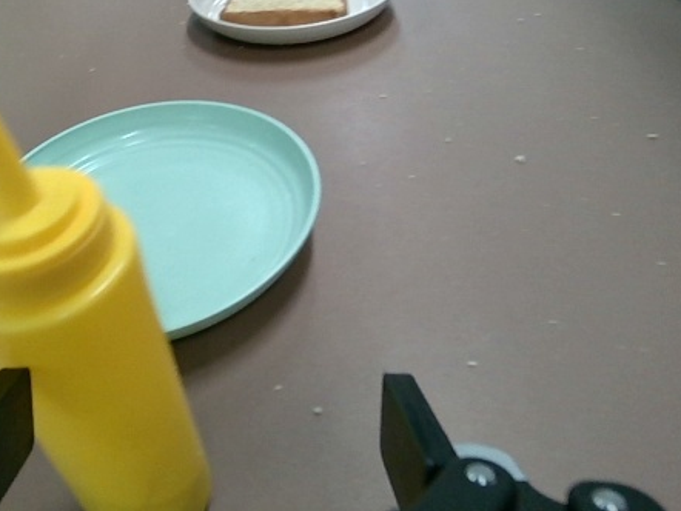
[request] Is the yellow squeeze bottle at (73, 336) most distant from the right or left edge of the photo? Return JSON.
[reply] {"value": "right"}
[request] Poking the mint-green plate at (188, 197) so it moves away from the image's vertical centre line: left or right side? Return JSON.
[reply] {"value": "right"}
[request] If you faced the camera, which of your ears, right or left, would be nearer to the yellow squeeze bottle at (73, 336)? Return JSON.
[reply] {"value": "right"}
